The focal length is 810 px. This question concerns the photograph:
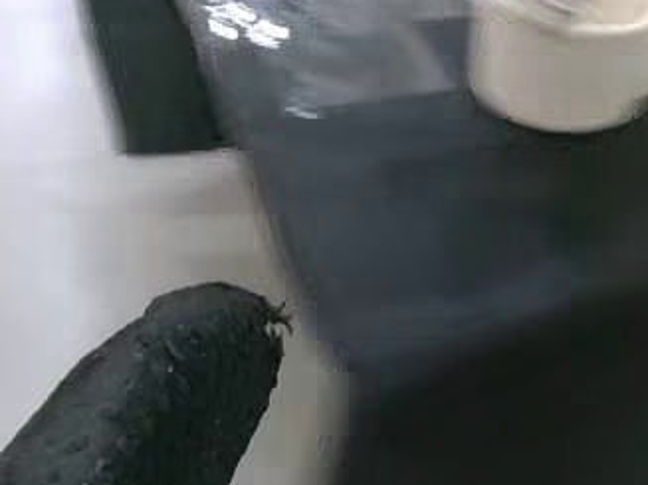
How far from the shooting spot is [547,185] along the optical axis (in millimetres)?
221

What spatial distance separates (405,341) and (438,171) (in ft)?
0.199

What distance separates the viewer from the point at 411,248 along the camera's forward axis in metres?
0.207

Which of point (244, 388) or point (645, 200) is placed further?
point (645, 200)

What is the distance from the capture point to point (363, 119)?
247 mm

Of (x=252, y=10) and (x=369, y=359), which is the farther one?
(x=252, y=10)

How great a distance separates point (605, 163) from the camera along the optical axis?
0.740 ft

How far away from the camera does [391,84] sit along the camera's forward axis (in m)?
0.261

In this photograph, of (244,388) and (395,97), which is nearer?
(244,388)

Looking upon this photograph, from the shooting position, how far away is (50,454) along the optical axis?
0.067m

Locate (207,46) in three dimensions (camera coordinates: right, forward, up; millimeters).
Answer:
(-39, 288, 68)

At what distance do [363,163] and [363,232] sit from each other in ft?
0.091

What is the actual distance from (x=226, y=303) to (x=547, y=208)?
14.0cm

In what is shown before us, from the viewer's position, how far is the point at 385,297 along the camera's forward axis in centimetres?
19.7

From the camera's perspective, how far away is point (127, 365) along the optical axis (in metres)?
0.078

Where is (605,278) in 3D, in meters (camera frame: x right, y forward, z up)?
(0.071, 0.197, -0.009)

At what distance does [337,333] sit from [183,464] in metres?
0.116
